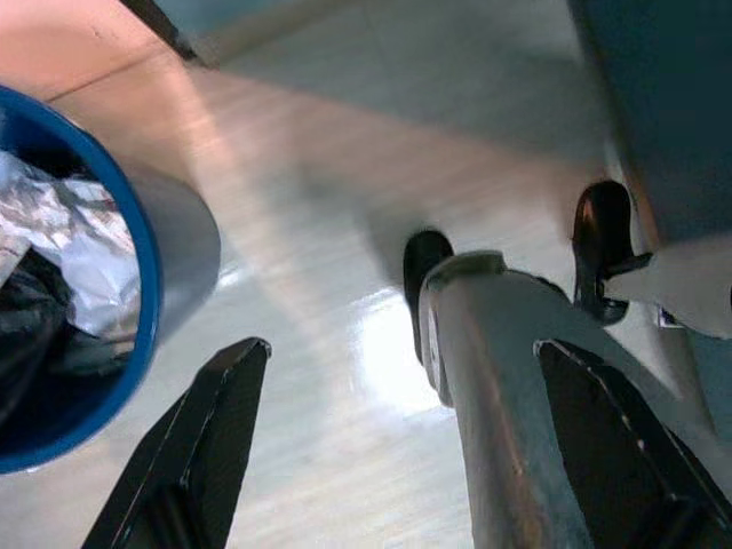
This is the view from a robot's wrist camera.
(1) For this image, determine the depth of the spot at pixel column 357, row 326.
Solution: Approximately 612 mm
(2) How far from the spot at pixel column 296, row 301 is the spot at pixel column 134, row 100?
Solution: Approximately 316 mm
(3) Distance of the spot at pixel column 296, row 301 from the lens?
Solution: Approximately 605 mm
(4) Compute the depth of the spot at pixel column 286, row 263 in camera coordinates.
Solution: Approximately 597 mm
